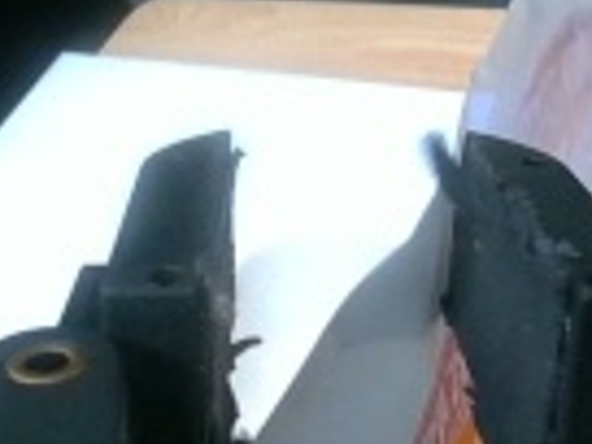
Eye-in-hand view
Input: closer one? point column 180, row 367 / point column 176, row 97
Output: Point column 180, row 367 is in front.
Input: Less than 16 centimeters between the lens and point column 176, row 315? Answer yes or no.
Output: yes
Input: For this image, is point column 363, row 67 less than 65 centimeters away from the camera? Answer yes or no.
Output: yes
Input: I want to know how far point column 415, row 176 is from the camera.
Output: 40.4 centimeters.
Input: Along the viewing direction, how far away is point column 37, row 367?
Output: Maybe 7.1 centimeters.
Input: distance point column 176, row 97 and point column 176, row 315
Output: Around 44.3 centimeters.
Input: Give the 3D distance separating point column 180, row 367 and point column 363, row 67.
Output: approx 42.0 centimeters
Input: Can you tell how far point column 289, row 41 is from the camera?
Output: Close to 52.5 centimeters.
